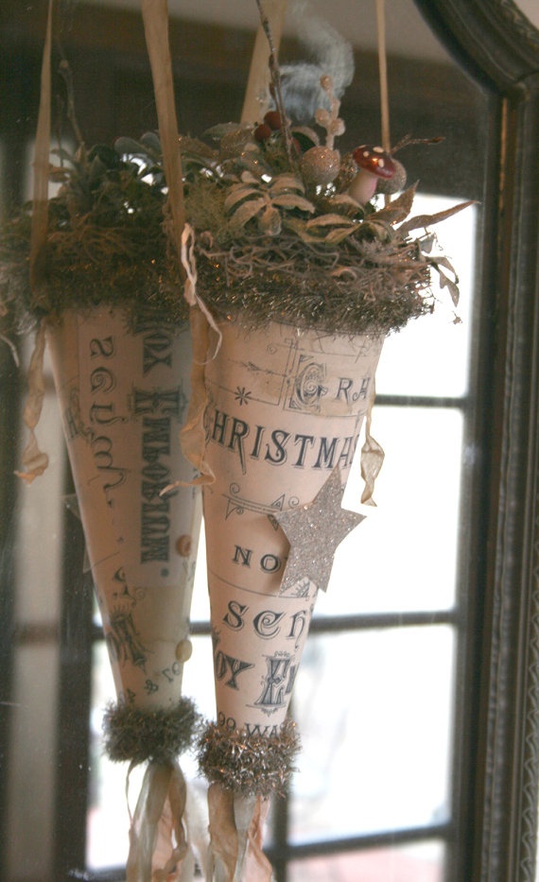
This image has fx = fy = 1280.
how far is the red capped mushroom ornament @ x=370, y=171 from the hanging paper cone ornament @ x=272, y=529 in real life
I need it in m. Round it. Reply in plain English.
roughly 0.18 metres
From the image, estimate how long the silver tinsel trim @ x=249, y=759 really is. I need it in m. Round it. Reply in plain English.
close to 0.05 metres
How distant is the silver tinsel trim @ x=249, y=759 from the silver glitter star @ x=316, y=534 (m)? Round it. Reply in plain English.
About 0.12 metres.
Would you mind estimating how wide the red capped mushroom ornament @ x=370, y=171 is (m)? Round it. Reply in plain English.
Something like 0.02 metres.
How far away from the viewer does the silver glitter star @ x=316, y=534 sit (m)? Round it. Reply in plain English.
Close to 0.64 metres.
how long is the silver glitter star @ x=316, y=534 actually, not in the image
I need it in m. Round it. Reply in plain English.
Around 0.07 metres long.
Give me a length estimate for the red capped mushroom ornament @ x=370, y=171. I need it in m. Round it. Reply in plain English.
Best guess, 0.03 metres.
